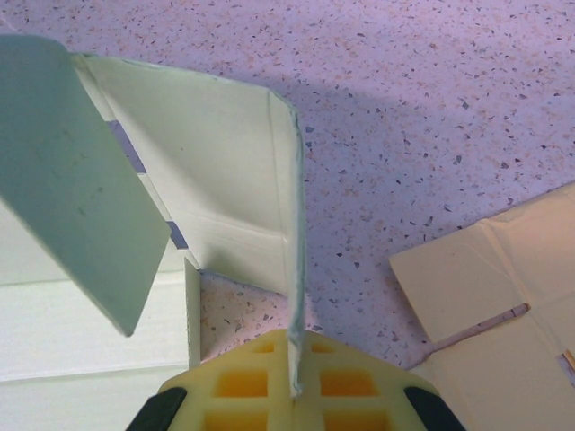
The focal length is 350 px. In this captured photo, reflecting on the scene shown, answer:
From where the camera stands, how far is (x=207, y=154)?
98mm

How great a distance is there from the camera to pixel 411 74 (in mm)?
184

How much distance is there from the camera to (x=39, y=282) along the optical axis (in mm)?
160

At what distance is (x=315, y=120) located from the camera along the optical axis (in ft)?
0.588

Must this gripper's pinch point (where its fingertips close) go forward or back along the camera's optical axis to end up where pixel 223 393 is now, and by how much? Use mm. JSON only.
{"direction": "back", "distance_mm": 24}

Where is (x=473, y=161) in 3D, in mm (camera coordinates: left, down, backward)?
(-85, -27, -162)

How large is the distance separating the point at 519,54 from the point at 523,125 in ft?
0.148

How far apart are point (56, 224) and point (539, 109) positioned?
7.98 inches

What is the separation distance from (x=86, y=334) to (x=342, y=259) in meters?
0.115

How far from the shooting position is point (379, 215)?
0.157m

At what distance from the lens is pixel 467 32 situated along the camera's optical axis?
0.191 metres

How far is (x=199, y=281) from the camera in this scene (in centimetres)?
15.4

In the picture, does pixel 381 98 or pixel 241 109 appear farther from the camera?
pixel 381 98

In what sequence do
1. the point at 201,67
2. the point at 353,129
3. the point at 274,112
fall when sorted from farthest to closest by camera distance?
the point at 201,67 > the point at 353,129 > the point at 274,112

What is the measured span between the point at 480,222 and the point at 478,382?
0.209ft

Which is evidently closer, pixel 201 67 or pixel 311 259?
pixel 311 259

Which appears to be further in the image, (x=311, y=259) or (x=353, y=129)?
(x=353, y=129)

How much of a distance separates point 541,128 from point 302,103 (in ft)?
0.378

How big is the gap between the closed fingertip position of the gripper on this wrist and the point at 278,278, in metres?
0.046

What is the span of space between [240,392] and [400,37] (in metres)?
0.197

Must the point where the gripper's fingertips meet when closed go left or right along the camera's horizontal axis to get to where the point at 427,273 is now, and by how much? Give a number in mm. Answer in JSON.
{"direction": "right", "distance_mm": 53}

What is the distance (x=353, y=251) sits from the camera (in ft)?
0.498

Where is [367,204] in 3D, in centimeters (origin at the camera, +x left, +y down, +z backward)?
(-3.6, -0.7, -15.9)

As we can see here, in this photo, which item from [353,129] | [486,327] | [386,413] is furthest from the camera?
[353,129]

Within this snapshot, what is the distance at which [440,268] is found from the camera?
0.457 feet

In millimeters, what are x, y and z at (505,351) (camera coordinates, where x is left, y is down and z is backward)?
(-81, 49, -130)

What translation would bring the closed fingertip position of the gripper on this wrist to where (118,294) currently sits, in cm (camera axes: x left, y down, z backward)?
(5.0, -1.3, -0.6)
